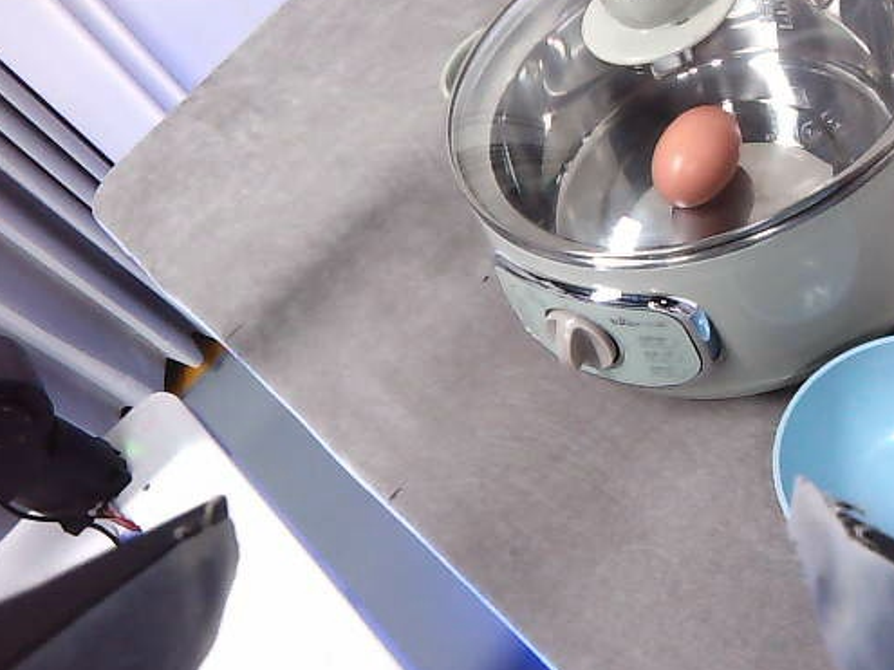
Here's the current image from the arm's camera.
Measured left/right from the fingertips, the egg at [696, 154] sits 8.9 cm right.
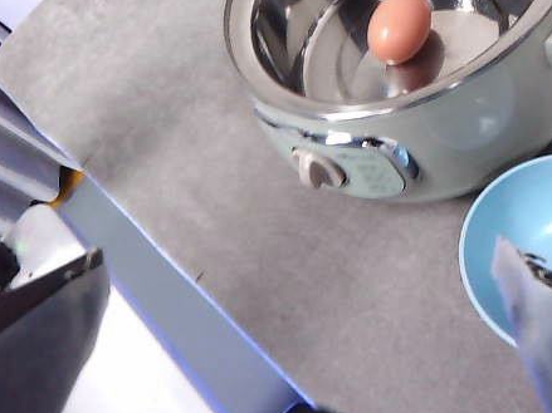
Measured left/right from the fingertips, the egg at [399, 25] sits 6.6 cm right.
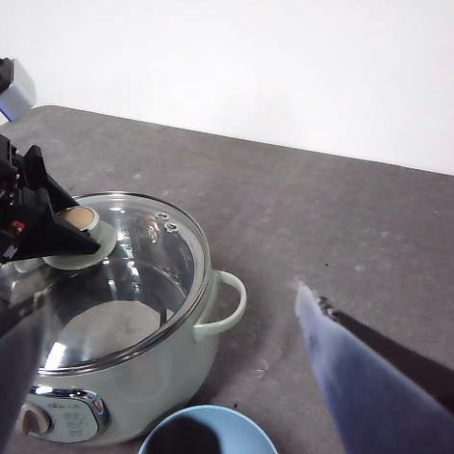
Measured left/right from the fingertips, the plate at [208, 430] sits 2.8 cm right.
